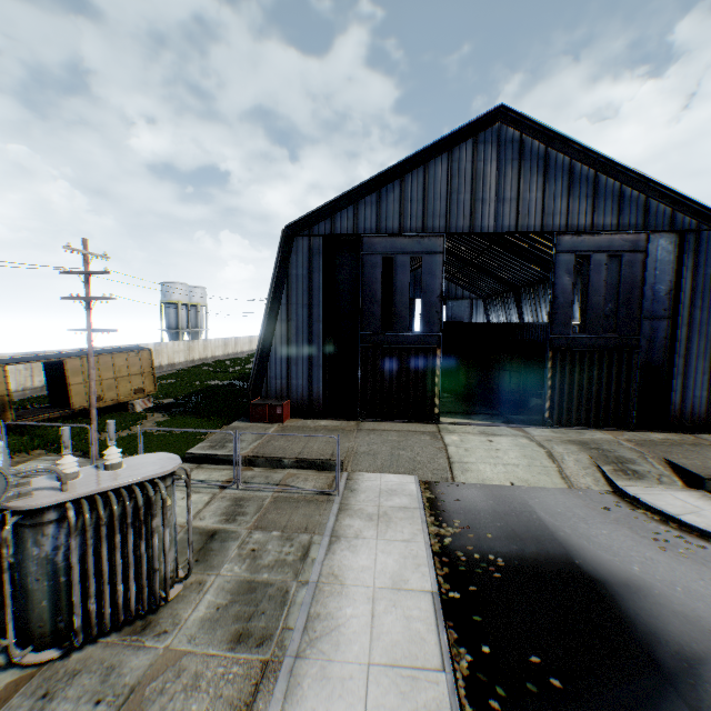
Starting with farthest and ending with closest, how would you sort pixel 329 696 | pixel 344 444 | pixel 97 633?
pixel 344 444 → pixel 97 633 → pixel 329 696

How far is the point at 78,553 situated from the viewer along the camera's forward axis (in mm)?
6102

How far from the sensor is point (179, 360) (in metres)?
47.5

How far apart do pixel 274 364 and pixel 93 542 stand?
1466 centimetres

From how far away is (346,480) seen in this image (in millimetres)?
13828

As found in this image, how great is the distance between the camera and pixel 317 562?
9031mm

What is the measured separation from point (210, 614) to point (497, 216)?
20.5 meters

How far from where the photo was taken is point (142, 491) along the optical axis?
723 cm

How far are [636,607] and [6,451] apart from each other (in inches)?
522

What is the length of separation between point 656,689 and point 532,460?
9609mm

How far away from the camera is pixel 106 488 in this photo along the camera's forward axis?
262 inches

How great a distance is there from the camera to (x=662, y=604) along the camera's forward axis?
26.4 feet

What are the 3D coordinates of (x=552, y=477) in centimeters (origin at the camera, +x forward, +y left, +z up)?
(1441, -799, -493)

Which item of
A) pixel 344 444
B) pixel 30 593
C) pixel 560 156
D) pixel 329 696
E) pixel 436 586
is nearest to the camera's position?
pixel 329 696

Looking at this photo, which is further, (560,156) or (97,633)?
(560,156)

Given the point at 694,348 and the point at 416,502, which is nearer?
the point at 416,502

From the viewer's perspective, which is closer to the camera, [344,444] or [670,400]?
[344,444]

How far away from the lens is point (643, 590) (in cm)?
848

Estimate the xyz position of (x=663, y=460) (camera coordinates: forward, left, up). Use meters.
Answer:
(15.17, -13.16, -4.48)

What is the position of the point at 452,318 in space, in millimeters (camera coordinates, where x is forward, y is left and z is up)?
(65000, -17773, 6805)

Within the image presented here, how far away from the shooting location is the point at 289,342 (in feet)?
68.4

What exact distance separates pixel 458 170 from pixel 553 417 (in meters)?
14.4

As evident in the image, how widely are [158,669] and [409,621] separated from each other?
15.3 ft
